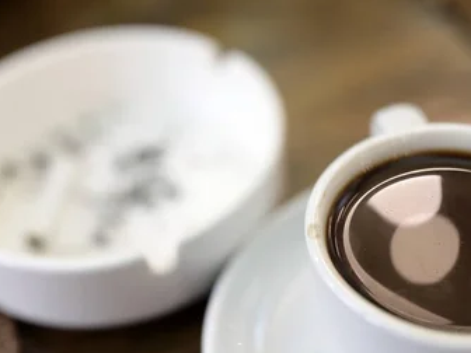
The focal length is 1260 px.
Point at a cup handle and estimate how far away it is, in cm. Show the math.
Pixel: (397, 119)
Opposite edges: (370, 125), (424, 114)
Size in pixels = √((424 - 370)² + (125 - 114)²) = 55 px
True size ≈ 1.4 cm
Distance = focal length · true size / size in pixels = 1260 · 1.4 / 55 = 32.1 cm
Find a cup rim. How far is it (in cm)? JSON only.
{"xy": [464, 338], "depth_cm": 26.5}
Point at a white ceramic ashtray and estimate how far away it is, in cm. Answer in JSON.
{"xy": [101, 174], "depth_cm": 38.7}
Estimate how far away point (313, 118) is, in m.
0.412
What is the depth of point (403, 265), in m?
0.289
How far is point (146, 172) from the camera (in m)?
0.384
